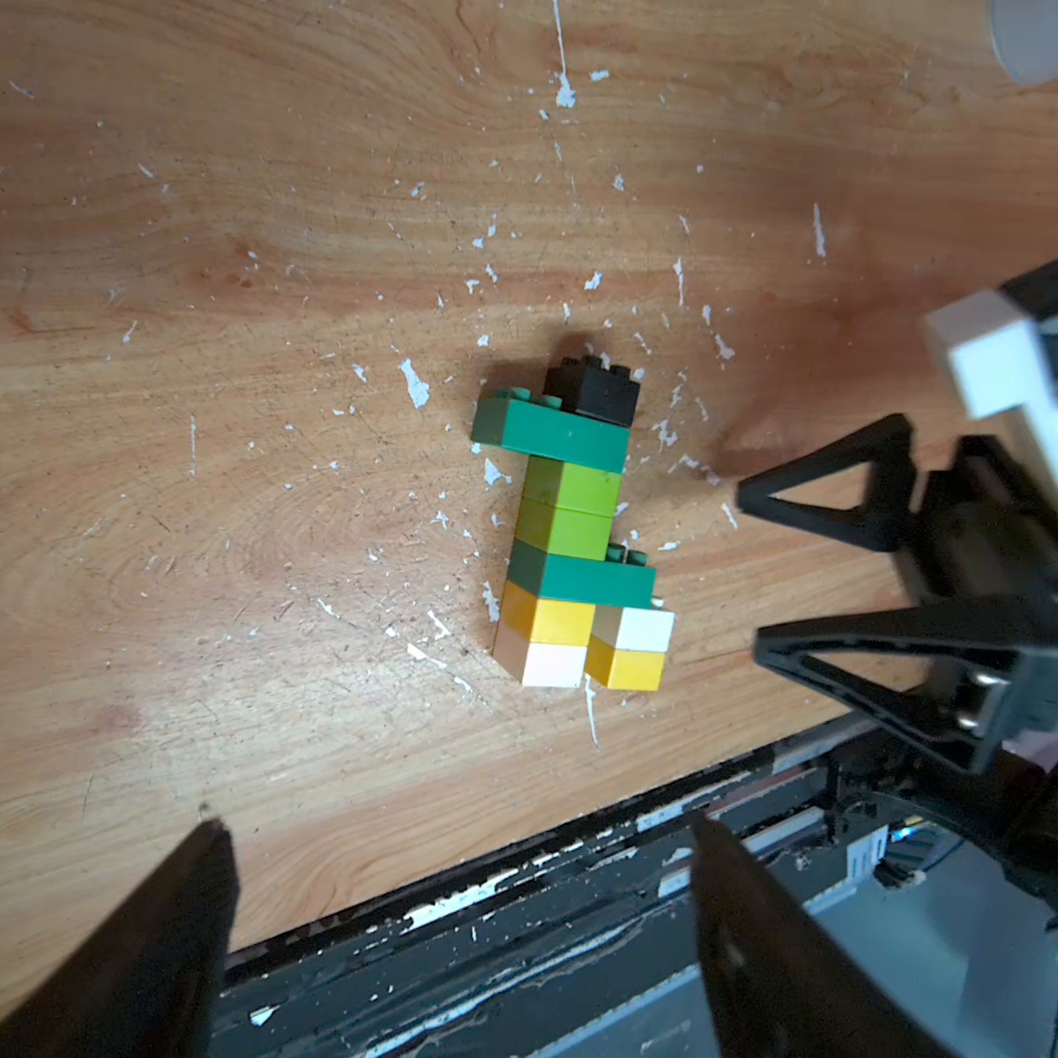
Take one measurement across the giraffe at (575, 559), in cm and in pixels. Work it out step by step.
Actual span ≈ 14.5 cm
Edge pixels: (557, 366), (587, 675)
Apparent span = sqrt((587 - 557)^2 + (675 - 366)^2) = 310 px
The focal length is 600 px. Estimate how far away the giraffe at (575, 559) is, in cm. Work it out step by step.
Depth = focal length * actual span / apparent span = 600 * 14.5 / 310 = 28.1 cm
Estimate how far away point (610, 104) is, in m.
0.275
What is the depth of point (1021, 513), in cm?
22.9
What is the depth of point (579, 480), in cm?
26.6
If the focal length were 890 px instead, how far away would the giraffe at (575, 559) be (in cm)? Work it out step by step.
Depth = focal length * actual span / apparent span = 890 * 14.5 / 310 = 41.6 cm
